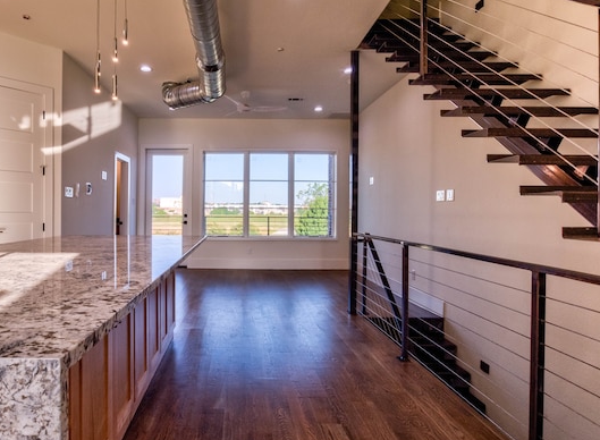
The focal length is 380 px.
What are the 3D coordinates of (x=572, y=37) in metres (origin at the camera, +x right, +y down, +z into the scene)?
(1.87, -1.25, 2.75)

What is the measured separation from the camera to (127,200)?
7.01 metres

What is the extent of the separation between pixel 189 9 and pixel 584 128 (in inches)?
109

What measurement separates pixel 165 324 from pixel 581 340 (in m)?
2.94

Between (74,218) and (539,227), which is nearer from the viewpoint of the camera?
(539,227)

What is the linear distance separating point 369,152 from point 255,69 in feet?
8.70

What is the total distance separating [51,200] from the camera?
14.3 ft

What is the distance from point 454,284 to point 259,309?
7.18ft

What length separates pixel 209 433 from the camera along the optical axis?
1905 millimetres

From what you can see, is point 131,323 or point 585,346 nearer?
point 131,323

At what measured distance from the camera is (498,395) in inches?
137

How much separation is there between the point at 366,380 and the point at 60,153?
4214mm

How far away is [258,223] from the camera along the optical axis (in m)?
7.61

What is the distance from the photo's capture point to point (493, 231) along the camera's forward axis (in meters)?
3.56

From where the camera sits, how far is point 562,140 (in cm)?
265

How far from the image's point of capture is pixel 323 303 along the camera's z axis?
4.79 m

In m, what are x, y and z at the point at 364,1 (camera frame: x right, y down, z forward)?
(0.56, -1.91, 3.41)

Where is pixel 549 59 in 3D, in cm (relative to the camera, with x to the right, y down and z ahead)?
(174, -112, 278)

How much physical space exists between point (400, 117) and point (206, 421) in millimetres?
4693

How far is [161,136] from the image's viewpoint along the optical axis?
24.5 feet

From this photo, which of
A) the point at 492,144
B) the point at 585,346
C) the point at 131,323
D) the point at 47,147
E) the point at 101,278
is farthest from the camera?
the point at 47,147

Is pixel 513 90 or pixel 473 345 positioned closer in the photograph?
pixel 513 90

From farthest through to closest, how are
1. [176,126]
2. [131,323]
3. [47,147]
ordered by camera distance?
[176,126] → [47,147] → [131,323]
